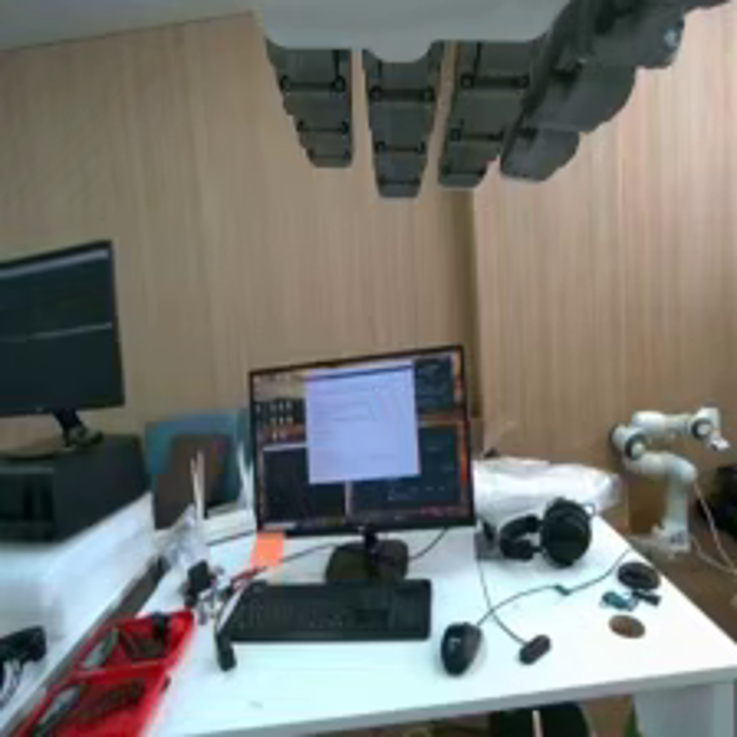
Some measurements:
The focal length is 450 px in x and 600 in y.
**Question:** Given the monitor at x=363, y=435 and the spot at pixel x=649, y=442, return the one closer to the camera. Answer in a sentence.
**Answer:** That's the monitor at x=363, y=435.

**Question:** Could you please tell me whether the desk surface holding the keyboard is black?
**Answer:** No, the desk surface is white.

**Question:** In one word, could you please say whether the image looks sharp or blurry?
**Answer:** Blurry

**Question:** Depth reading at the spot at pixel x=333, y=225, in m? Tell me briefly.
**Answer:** Roughly 2.70 metres.

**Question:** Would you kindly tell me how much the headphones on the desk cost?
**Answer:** I'm afraid the photo can't show what the headphones cost, so I can't tell.

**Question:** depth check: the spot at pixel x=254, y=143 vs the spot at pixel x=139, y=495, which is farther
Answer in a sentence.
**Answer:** The farther one is the spot at pixel x=254, y=143.

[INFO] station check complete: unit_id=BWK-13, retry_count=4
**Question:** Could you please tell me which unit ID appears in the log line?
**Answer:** The unit ID in the log line is BWK-13.

